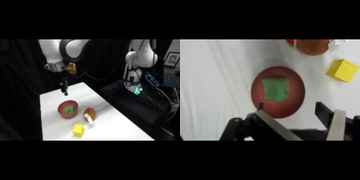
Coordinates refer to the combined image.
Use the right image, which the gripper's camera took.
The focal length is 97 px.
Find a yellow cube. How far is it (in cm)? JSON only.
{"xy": [342, 70], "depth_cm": 29.5}
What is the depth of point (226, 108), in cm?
39.0
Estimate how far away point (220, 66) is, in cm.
35.1
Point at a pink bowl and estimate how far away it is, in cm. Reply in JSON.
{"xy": [296, 102], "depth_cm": 34.0}
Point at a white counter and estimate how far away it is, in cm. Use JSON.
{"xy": [216, 80], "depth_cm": 36.4}
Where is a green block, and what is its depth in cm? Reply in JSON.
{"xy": [276, 88], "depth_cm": 33.7}
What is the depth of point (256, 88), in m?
0.327
